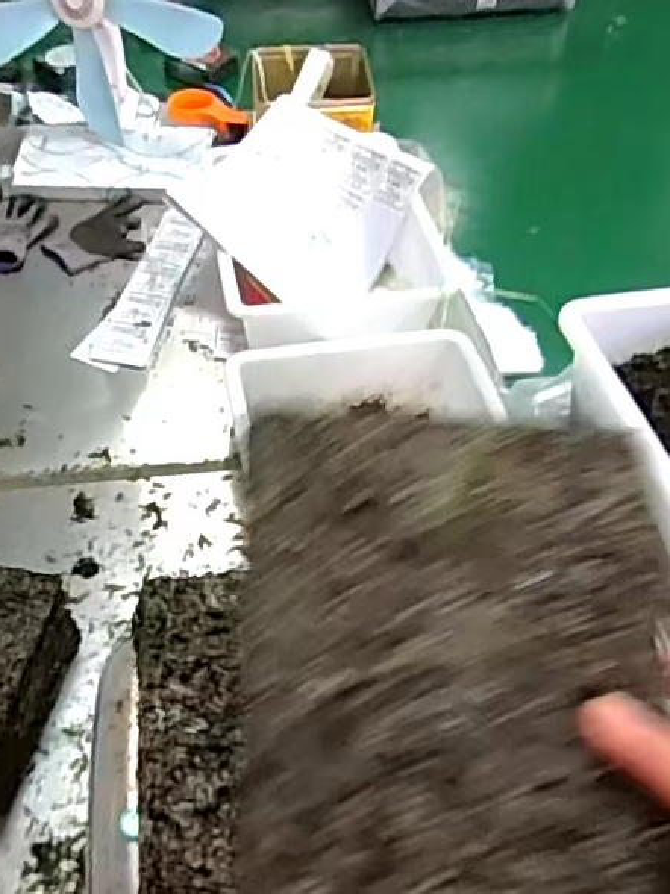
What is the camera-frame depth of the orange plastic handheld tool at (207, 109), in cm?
141.7
